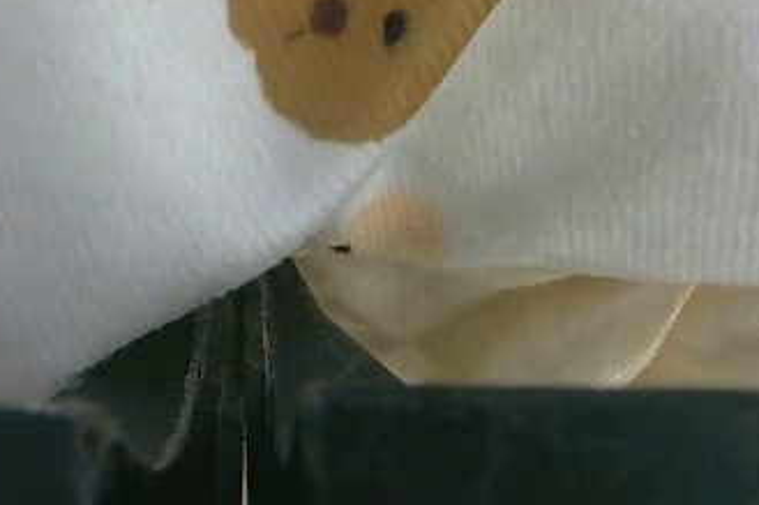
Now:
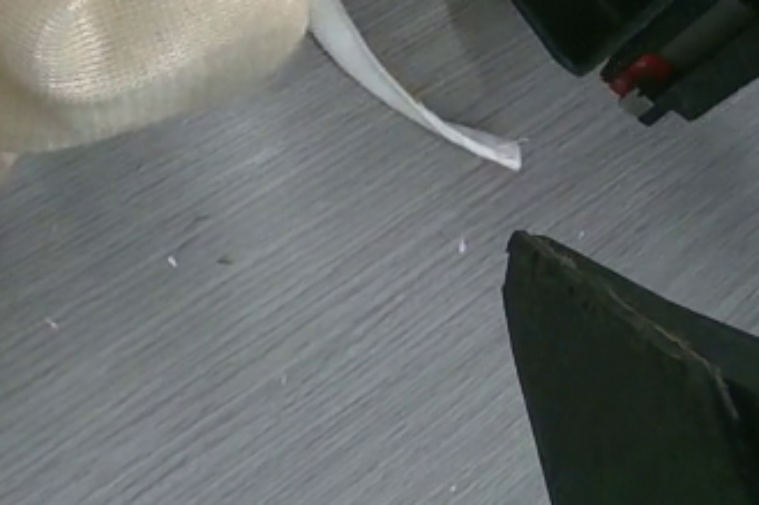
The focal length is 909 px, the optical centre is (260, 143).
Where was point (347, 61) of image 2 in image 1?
hidden
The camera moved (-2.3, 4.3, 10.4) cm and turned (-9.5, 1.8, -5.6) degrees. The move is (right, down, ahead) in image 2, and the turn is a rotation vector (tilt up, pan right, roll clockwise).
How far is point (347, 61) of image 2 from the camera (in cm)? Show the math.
Match in image 1: hidden, so can't triangulate
Estimated depth ≈ 25.7 cm
